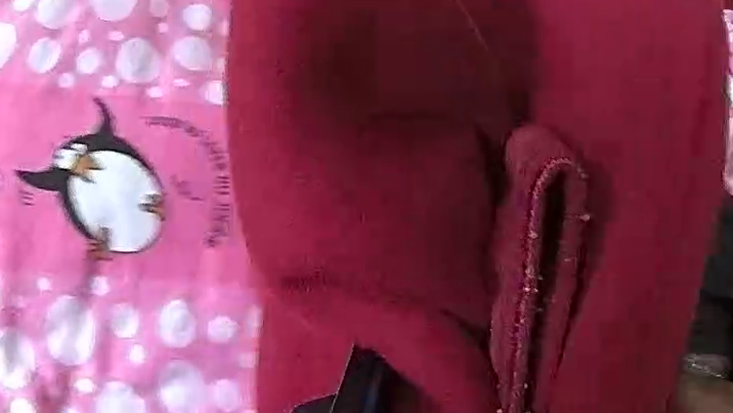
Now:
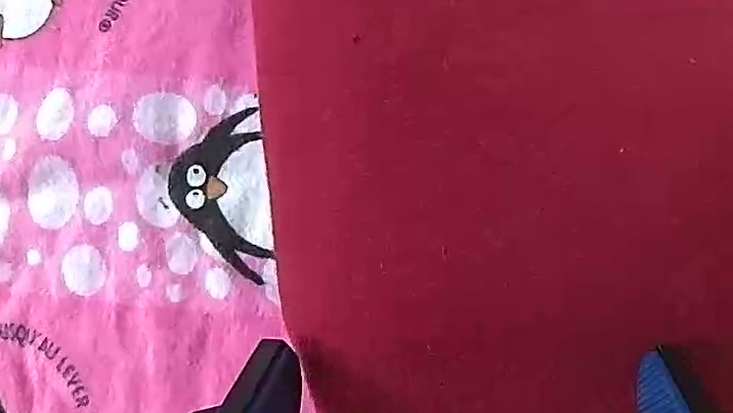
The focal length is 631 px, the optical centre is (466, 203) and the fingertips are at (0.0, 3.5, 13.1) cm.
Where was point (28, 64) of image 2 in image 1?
[143, 275]
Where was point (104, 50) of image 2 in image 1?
[216, 266]
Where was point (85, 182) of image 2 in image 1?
[211, 378]
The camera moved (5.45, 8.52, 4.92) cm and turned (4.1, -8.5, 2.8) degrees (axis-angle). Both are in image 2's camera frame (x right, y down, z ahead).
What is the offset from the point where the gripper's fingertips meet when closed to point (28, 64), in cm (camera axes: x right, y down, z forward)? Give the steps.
Match in image 1: (143, 275)
Lens distortion: too large to triangulate
Depth: about 15.3 cm
Right of the camera: about -13.2 cm
Down from the camera: about -4.2 cm
Offset = (right, down, depth) - fingertips = (-13.2, -4.2, 15.3) - (0.0, 3.5, 13.1) = (-13.2, -7.7, 2.2) cm
Would the fingertips close on that exact spot? no
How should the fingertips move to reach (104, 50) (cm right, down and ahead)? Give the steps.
Match in image 1: (216, 266)
Lens distortion: too large to triangulate
Depth: about 16.2 cm
Right of the camera: about -10.8 cm
Down from the camera: about -4.5 cm
Offset = (right, down, depth) - fingertips = (-10.8, -4.5, 16.2) - (0.0, 3.5, 13.1) = (-10.8, -8.0, 3.1) cm
Would the fingertips close on that exact spot? no
